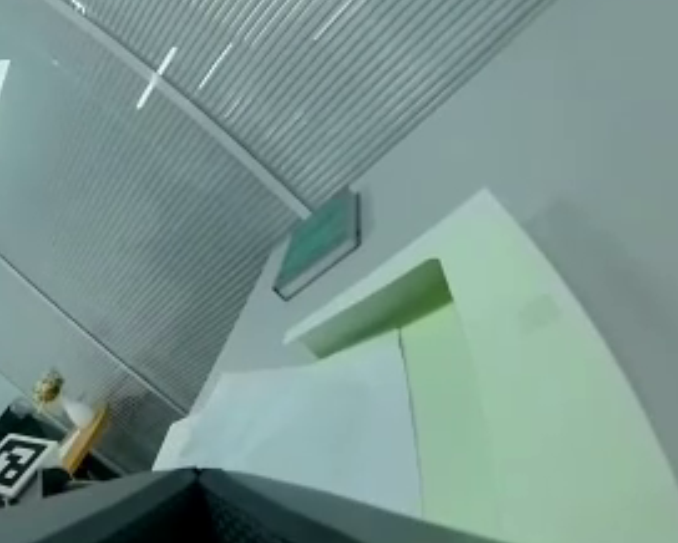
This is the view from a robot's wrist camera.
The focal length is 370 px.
Question: Which is the more distant of point 484,367 and point 183,125?
Answer: Point 183,125.

Question: Let me know the depth of point 228,11.
Answer: 30.0 inches.

Question: For the log: distance between point 228,11 and point 502,140?
Answer: 26.7 inches.

Question: Give an estimate of the distance between point 28,128 and point 103,105.
Answer: 13.1 inches.

Question: From the camera, how far is point 103,105?
Answer: 34.6 inches.

Question: Distance of point 68,168 from the lens?
Answer: 38.7 inches.

Question: Seen from the camera, which is farther off, point 502,140 or point 28,128?
Answer: Point 28,128.

